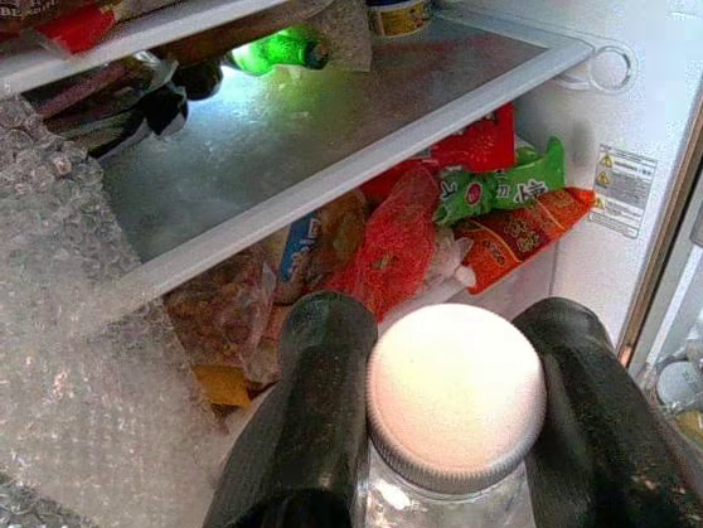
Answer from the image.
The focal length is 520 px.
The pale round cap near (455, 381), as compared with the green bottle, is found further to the right in the image.
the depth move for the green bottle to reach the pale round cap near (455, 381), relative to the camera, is closer
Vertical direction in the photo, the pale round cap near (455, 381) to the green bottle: up.
